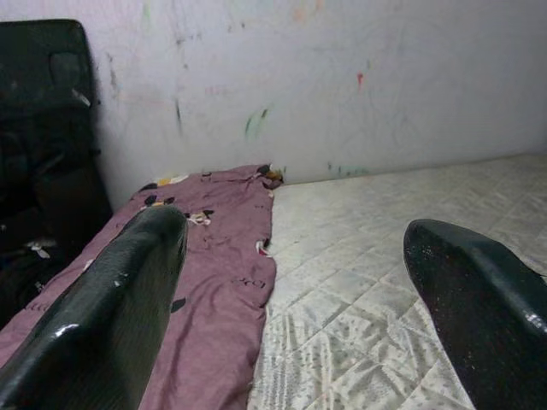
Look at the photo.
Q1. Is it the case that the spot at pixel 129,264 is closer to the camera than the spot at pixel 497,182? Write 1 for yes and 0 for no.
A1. 1

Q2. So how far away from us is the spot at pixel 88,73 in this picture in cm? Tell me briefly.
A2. Estimated at 130.4 centimetres.

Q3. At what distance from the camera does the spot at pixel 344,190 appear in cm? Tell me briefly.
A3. It's about 130.0 centimetres away.

